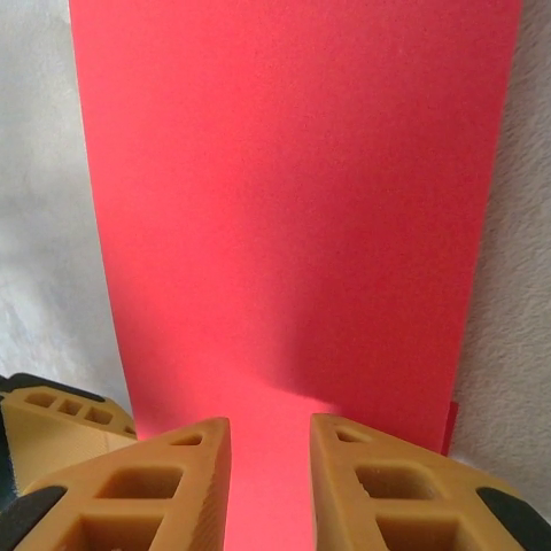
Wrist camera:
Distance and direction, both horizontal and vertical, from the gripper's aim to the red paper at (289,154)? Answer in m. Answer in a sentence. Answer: To face the red paper at (289,154) head-on, the hand should translate 0.003 m to the right and 0.053 m up.
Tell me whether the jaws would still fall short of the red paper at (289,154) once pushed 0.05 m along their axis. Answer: No.
